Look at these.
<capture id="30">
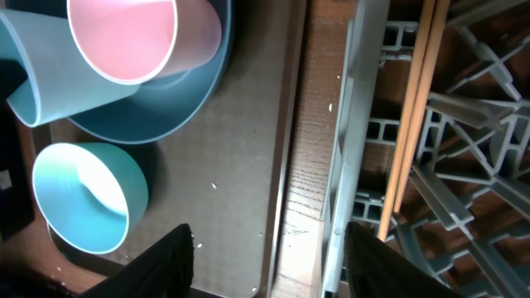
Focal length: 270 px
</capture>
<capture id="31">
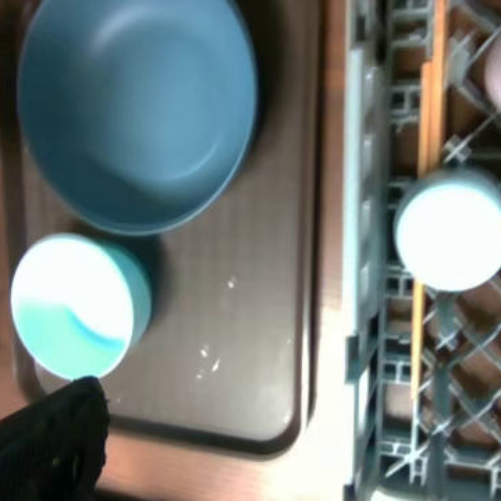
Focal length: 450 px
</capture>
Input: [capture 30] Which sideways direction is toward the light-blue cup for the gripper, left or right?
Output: left
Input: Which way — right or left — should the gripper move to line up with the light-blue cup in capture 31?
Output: right
